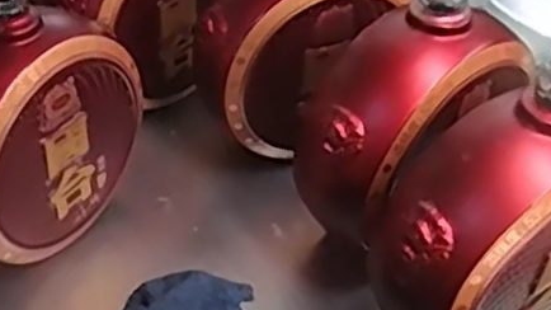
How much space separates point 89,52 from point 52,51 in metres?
0.026

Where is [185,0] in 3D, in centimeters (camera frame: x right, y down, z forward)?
(-5.7, -9.8, 51.0)

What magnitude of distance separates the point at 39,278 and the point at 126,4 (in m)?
0.174

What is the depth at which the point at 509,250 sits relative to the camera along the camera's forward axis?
13.30 inches

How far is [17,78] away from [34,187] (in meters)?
0.066

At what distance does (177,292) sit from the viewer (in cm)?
36.0

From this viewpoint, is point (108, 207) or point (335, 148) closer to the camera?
point (335, 148)

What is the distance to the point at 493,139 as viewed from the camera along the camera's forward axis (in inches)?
14.23

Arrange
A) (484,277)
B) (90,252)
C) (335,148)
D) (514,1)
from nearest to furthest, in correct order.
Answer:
(484,277) → (335,148) → (90,252) → (514,1)

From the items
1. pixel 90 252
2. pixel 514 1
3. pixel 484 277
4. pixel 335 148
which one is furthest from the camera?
pixel 514 1

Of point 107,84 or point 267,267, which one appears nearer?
point 107,84

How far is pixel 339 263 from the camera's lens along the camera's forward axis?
465 millimetres

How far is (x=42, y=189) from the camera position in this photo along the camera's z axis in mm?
414

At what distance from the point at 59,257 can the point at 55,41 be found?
0.470 ft

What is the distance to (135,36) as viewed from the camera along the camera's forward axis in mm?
501

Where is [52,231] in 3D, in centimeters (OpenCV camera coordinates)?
(-12.5, 4.3, 44.0)

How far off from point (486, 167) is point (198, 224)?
193mm

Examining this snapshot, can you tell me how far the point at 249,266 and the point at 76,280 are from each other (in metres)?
0.103

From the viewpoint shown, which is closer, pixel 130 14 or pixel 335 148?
pixel 335 148

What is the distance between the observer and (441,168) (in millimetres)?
365

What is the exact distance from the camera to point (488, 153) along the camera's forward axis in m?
0.362

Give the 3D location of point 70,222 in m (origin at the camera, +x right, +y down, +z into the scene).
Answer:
(-0.117, 0.039, 0.450)

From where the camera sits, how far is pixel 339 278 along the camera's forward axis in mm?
461
